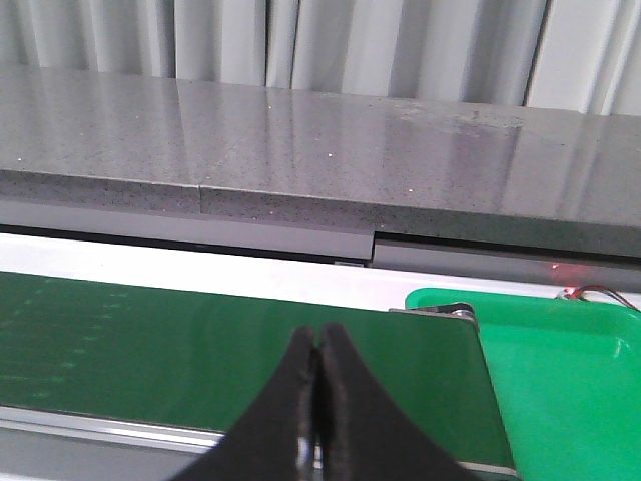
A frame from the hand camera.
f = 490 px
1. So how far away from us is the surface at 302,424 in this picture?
The surface at 302,424 sits about 7.3 centimetres away.
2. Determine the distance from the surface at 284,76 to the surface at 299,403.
Looks like 112.8 centimetres.
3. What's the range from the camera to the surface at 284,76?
I'd estimate 114.0 centimetres.
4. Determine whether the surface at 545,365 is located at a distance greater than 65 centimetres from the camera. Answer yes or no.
no
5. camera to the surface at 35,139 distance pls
I'd estimate 73.3 centimetres.
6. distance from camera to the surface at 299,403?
That's 7.9 centimetres.
